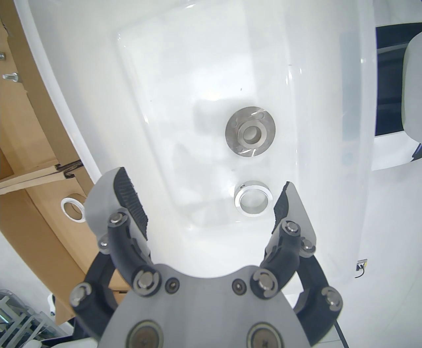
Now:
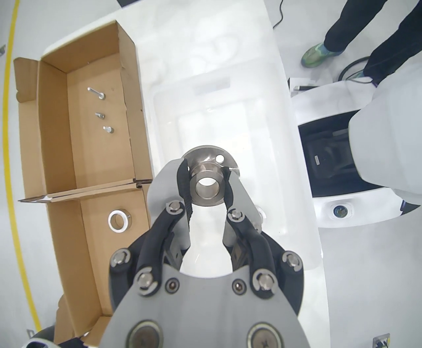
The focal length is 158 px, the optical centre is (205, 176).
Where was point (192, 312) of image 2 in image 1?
on the gripper
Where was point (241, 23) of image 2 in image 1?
out of view
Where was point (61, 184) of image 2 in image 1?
out of view
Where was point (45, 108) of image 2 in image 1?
out of view
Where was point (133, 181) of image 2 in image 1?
[58, 169]
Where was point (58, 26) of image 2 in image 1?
out of view
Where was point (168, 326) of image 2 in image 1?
on the gripper
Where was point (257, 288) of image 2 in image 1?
on the gripper
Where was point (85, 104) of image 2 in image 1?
out of view
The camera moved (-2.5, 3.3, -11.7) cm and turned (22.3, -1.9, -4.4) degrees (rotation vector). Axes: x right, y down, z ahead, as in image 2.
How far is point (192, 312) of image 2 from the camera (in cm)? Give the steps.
Match in image 1: it moves with the camera, so can't triangulate
Estimated depth ≈ 5.2 cm
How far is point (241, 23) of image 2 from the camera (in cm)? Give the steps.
Match in image 1: out of view, so can't triangulate
Estimated depth ≈ 30.9 cm
